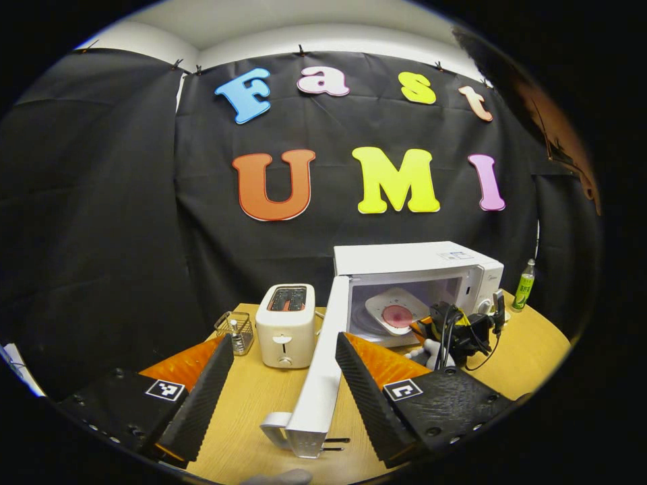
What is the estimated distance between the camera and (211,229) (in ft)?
2.294

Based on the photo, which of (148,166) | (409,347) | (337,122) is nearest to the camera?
(409,347)

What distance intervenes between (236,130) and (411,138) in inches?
27.20

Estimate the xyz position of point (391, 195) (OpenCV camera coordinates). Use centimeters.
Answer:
(25.2, -19.3, 74.9)

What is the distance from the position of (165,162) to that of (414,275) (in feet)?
2.960

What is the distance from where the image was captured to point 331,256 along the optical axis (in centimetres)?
74.5

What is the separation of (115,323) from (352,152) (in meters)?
1.077

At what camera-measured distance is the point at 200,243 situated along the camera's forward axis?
707 mm

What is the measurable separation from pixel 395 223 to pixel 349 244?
0.194 metres

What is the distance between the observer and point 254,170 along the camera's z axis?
701mm

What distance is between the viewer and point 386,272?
0.383 meters

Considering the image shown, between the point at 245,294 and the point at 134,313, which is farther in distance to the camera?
the point at 245,294

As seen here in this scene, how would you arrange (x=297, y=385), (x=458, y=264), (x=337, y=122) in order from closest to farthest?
(x=297, y=385)
(x=458, y=264)
(x=337, y=122)

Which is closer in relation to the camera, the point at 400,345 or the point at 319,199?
the point at 400,345

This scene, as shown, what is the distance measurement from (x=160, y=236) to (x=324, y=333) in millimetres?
702

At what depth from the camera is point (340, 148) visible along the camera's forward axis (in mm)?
722

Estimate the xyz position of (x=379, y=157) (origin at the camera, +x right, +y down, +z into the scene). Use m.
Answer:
(0.220, -0.356, 0.735)

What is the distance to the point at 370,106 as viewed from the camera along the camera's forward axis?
2.315 feet

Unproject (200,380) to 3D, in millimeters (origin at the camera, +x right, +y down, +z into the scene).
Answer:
(-55, 75, 69)

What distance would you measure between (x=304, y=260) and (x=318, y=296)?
15.9 centimetres

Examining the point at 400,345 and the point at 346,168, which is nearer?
the point at 400,345

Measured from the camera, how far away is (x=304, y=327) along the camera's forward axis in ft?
1.199

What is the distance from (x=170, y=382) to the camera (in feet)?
0.186
